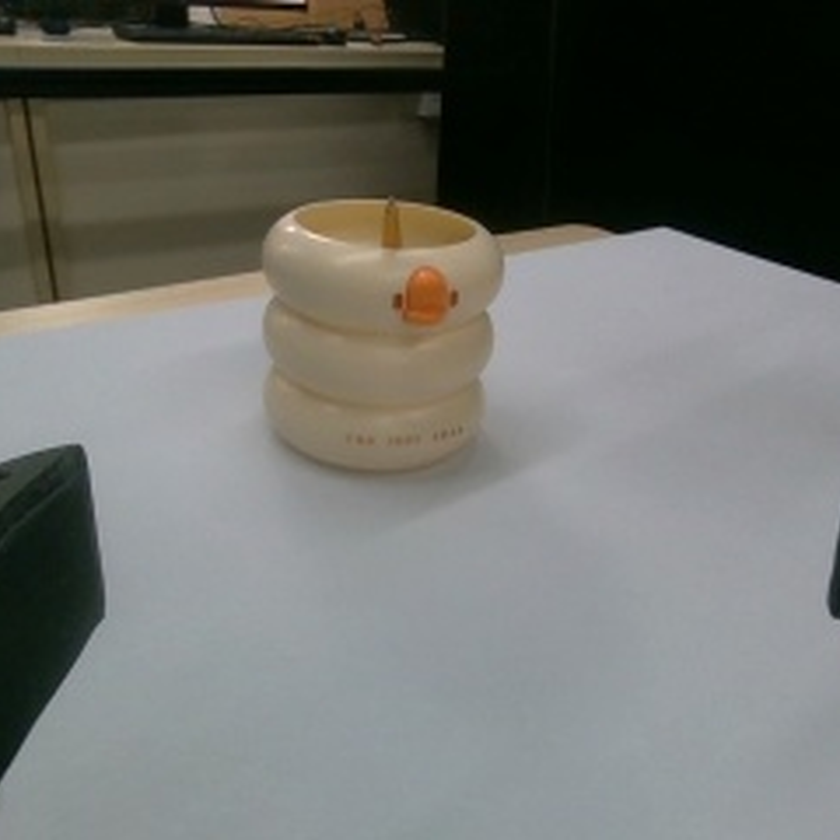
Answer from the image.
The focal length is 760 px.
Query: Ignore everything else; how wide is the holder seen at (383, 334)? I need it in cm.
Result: Close to 9.7 cm.
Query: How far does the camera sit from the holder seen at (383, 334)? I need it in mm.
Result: It's about 297 mm away.
